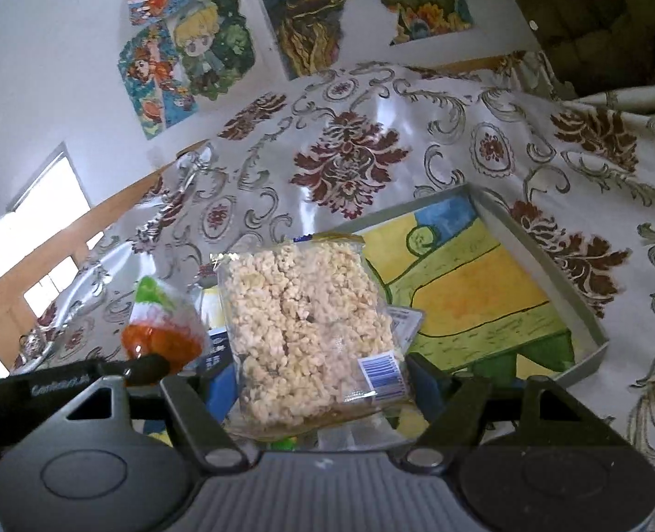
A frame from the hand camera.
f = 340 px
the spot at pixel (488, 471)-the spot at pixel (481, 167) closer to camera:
the spot at pixel (488, 471)
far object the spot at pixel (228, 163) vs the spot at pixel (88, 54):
the spot at pixel (88, 54)
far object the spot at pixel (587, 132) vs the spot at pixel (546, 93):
the spot at pixel (546, 93)
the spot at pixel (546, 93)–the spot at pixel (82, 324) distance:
90.9 cm
